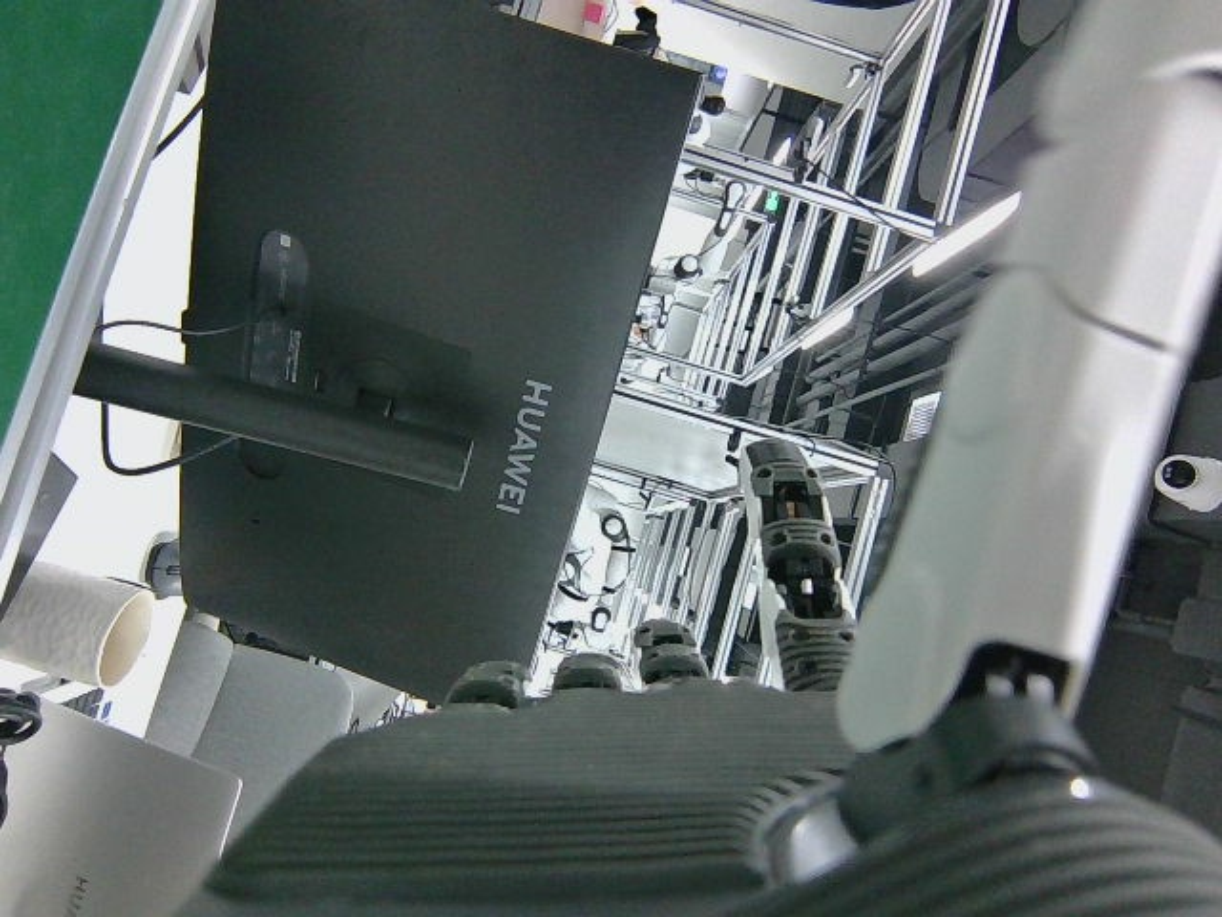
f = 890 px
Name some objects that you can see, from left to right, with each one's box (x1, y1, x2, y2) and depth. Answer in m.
silver laptop: [0, 703, 241, 917], 0.732 m
white paper cup: [0, 564, 153, 688], 0.696 m
black monitor: [181, 0, 699, 697], 0.580 m

